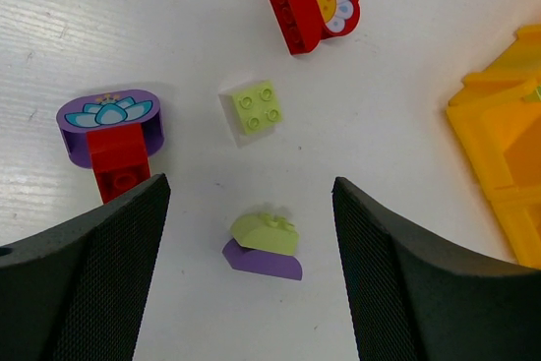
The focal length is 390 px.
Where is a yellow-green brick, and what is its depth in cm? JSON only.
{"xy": [258, 106], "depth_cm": 27.8}
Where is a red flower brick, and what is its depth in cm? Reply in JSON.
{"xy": [313, 1], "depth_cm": 29.1}
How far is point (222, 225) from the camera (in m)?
0.322
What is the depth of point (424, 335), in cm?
6.9
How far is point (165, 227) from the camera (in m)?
0.305
